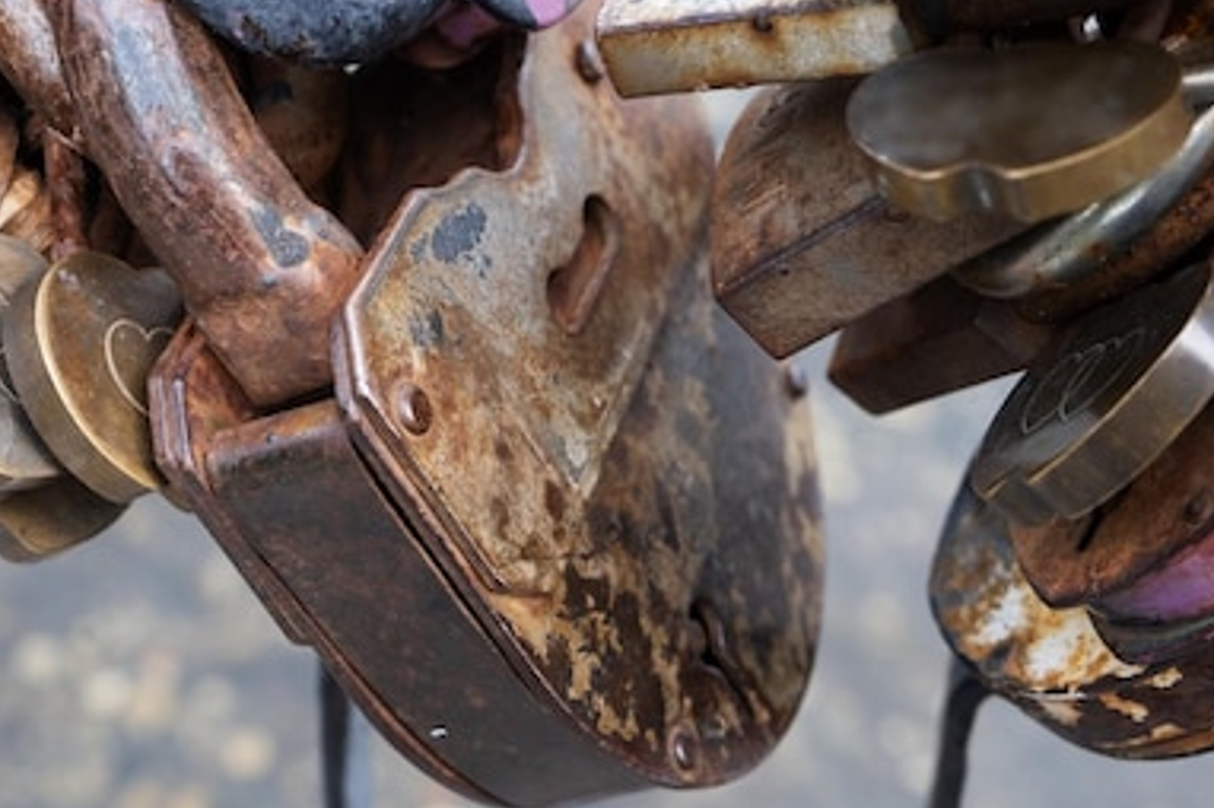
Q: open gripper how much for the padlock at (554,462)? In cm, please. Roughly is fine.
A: 9
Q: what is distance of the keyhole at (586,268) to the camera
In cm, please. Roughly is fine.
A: 43
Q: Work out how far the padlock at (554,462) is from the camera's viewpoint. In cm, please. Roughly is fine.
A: 40
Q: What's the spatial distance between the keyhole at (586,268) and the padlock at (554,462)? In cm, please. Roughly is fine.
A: 3
